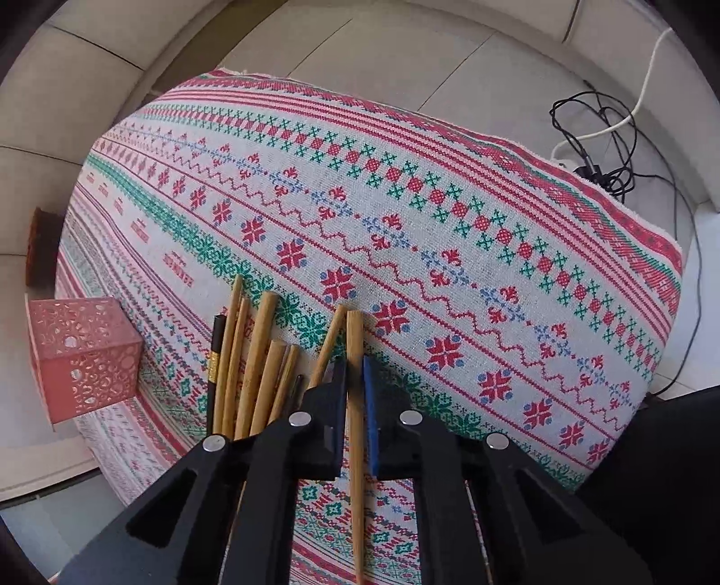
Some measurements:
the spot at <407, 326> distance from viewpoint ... 11.9 cm
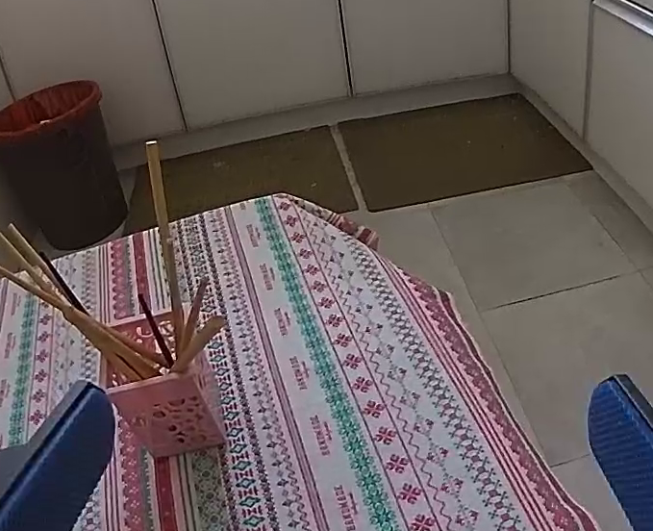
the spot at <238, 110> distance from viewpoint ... 135.8 cm
